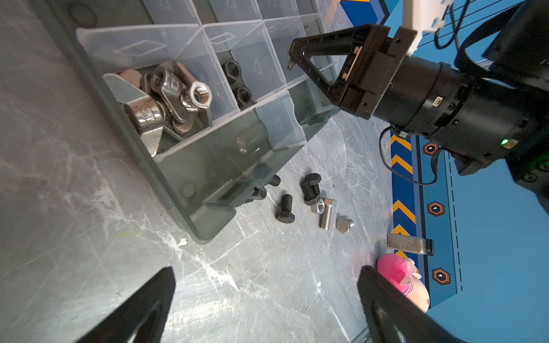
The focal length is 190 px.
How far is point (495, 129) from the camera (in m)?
0.150
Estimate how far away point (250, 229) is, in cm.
22.9
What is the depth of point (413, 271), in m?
0.481
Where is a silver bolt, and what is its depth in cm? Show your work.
Pixel: (330, 203)
Edge pixels: (326, 229), (330, 199)
Size in the image = sqrt((330 - 326)^2 + (229 - 199)^2) = 30 px
Real size: about 4.9 cm
Depth = focal length * real size / size in the image = 190 * 4.9 / 30 = 31.0 cm
